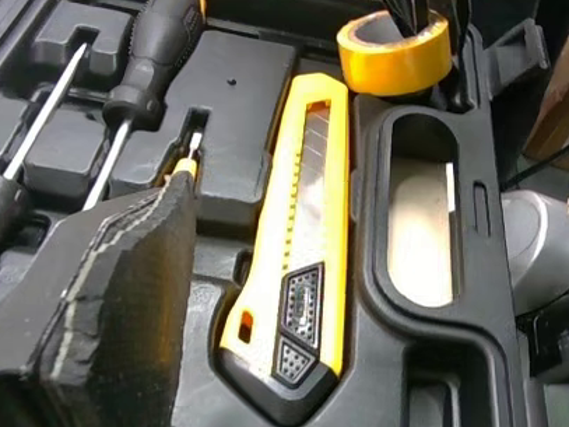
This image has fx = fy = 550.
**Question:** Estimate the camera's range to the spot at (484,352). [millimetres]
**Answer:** 152 mm.

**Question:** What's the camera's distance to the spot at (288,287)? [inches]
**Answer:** 6.5 in.

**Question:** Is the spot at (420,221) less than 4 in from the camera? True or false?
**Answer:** False.

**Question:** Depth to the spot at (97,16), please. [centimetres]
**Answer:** 23.5 cm.

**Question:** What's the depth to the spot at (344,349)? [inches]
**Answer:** 6.2 in.

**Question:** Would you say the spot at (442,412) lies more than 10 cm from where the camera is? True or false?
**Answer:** True.

